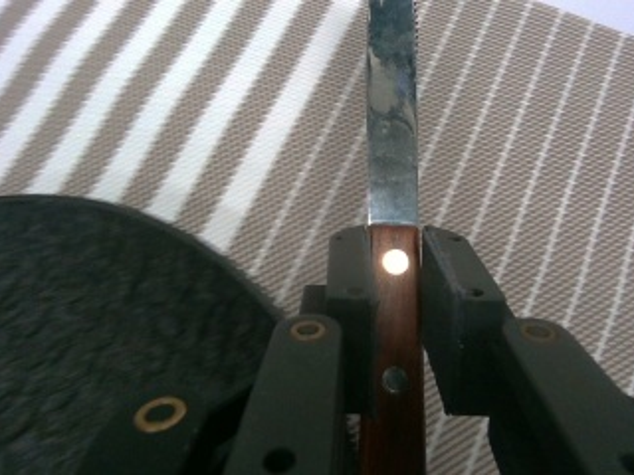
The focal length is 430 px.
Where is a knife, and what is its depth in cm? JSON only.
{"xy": [393, 428], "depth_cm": 8.4}
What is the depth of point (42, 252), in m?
0.132
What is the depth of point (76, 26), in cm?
17.7
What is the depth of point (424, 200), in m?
0.154
